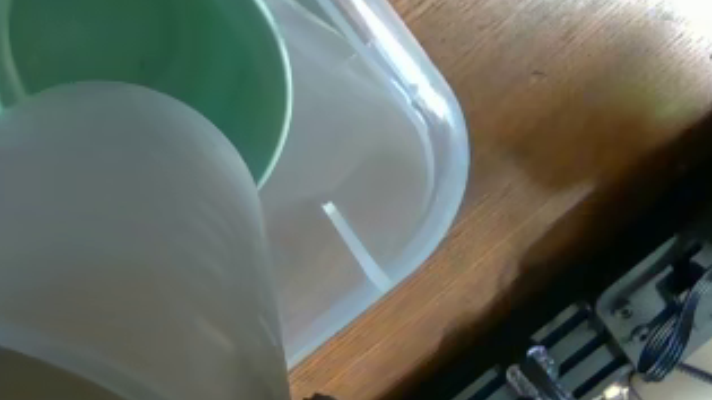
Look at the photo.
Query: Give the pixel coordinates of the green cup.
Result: (114, 37)
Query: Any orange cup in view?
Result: No.
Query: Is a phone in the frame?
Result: No.
